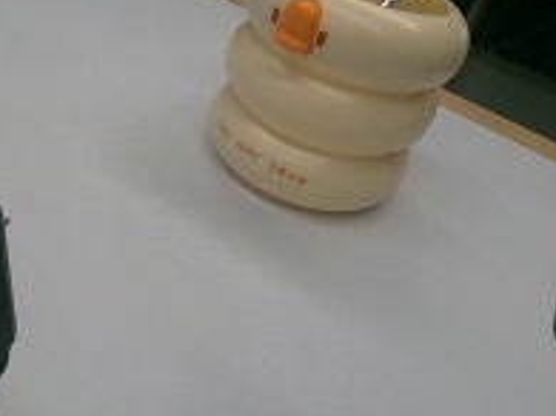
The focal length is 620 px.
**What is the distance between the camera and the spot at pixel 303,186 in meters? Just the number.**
0.280

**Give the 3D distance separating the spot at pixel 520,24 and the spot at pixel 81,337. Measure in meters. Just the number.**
1.704

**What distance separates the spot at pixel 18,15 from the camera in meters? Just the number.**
0.374

